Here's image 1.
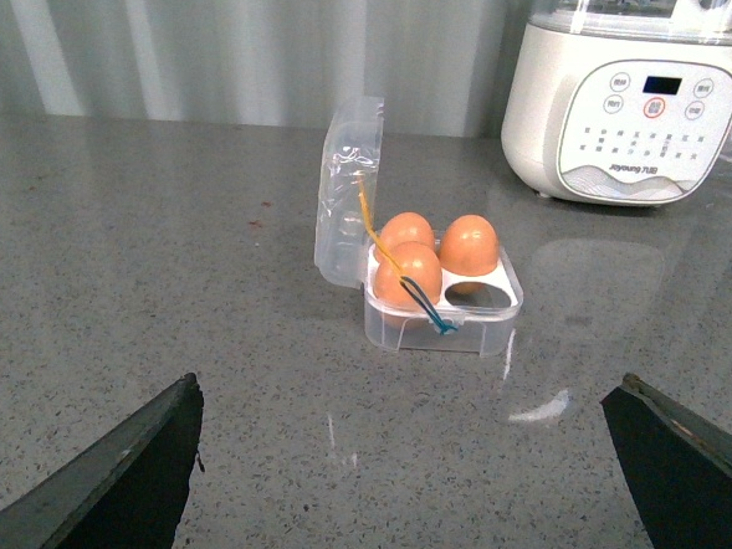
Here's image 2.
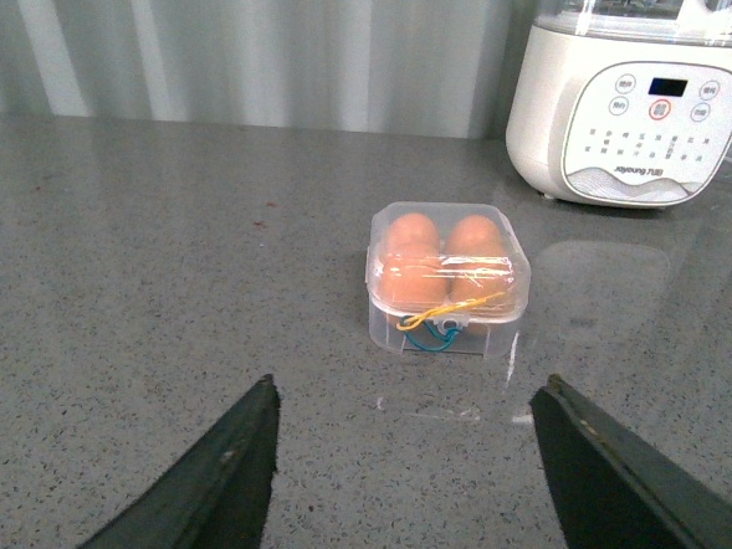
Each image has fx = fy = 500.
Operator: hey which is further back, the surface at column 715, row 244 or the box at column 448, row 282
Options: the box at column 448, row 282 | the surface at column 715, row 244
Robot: the surface at column 715, row 244
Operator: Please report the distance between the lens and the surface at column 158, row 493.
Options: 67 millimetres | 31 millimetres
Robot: 67 millimetres
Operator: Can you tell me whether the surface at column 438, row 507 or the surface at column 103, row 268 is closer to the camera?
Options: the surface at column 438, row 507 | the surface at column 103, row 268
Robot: the surface at column 438, row 507
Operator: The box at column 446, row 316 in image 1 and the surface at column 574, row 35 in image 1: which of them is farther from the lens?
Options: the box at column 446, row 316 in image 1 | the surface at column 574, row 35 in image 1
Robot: the surface at column 574, row 35 in image 1
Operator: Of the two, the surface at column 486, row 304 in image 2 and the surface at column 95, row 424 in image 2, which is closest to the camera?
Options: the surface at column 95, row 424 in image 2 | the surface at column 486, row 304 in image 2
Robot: the surface at column 95, row 424 in image 2
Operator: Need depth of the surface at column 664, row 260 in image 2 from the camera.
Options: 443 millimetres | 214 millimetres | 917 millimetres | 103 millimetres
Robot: 443 millimetres
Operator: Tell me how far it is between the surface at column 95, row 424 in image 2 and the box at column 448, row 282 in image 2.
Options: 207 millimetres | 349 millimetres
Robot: 207 millimetres
